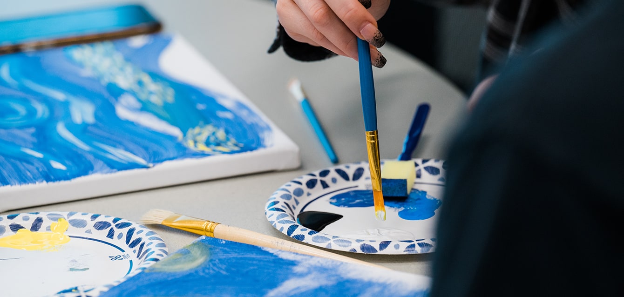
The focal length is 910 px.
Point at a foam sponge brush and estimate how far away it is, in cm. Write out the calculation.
Pixel: (405, 163)
Endpoints: (390, 196), (425, 103)
Size in pixels = sqrt((425 - 390)^2 + (196 - 103)^2) = 99 px
Actual size ≈ 9.0 cm
Distance from the camera = focal length * actual size / size in pixels = 910 * 9.0 / 99 = 82.7 cm
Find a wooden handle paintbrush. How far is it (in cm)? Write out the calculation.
Pixel: (238, 235)
Endpoints: (145, 214), (388, 269)
Size in pixels = sqrt((388 - 145)^2 + (269 - 214)^2) = 249 px
Actual size ≈ 20.1 cm
Distance from the camera = focal length * actual size / size in pixels = 910 * 20.1 / 249 = 73.5 cm
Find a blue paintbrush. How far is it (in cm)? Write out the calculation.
Pixel: (371, 125)
Endpoints: (361, 39), (381, 220)
Size in pixels = sqrt((381 - 361)^2 + (220 - 39)^2) = 182 px
Actual size ≈ 15.0 cm
Distance from the camera = focal length * actual size / size in pixels = 910 * 15.0 / 182 = 75.0 cm
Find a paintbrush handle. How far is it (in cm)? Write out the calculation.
Pixel: (279, 244)
Endpoints: (214, 230), (386, 267)
Size in pixels = sqrt((386 - 214)^2 + (267 - 230)^2) = 176 px
Actual size ≈ 13.9 cm
Distance from the camera = focal length * actual size / size in pixels = 910 * 13.9 / 176 = 71.9 cm
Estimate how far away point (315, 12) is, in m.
0.797
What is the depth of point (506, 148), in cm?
45.0
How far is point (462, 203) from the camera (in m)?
0.470
